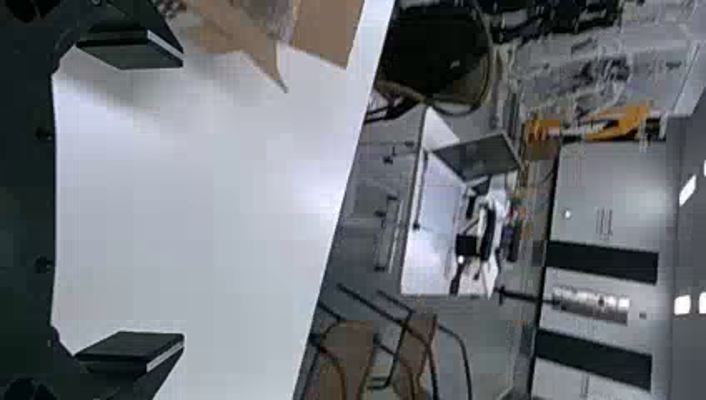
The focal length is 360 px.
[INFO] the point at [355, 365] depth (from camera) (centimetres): 145.3
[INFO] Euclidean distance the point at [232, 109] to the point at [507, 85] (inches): 189.0
